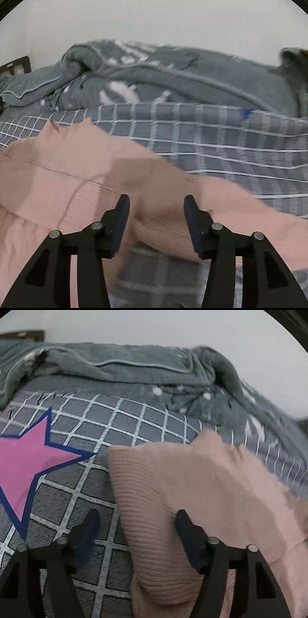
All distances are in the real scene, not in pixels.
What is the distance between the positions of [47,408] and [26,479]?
0.136 meters

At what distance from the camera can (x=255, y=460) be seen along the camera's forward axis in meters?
0.265

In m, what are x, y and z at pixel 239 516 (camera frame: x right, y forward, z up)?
(0.104, 0.145, -0.059)

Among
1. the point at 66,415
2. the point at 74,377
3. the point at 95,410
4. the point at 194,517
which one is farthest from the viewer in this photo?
the point at 74,377

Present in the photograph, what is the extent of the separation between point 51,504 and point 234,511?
193 millimetres

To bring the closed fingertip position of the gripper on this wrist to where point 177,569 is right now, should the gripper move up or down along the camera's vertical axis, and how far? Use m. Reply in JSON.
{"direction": "down", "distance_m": 0.029}

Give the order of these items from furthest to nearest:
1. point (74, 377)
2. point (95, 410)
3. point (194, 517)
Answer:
point (74, 377) → point (95, 410) → point (194, 517)

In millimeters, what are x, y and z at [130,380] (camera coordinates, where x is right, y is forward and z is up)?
(-42, 261, 171)

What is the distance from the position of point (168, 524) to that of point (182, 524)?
0.050 feet

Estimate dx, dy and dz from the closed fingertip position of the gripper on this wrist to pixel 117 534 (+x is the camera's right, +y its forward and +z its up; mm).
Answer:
(-14, -22, -12)

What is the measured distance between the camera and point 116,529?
107 millimetres

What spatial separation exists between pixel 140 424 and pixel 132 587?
0.210m

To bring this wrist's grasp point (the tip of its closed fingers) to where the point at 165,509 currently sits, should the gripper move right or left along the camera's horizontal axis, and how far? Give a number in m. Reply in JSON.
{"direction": "right", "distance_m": 0.025}

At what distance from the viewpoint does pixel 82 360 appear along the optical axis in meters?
0.220

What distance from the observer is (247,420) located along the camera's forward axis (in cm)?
29.9

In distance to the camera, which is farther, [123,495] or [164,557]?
[123,495]

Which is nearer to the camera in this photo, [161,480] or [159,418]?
[161,480]

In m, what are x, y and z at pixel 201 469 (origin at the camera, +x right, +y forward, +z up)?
(0.060, 0.178, -0.006)

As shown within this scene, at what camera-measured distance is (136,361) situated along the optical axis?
0.259 meters

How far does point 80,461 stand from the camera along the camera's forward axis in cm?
14.8

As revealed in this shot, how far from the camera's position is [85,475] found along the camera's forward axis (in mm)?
137

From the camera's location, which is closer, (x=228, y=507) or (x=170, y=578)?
(x=170, y=578)

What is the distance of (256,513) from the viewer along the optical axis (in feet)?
0.510

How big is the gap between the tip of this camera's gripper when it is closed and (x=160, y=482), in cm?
3.5

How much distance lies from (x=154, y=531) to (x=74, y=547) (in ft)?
0.187

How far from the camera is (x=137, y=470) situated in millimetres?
129

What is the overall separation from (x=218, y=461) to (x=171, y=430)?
92mm
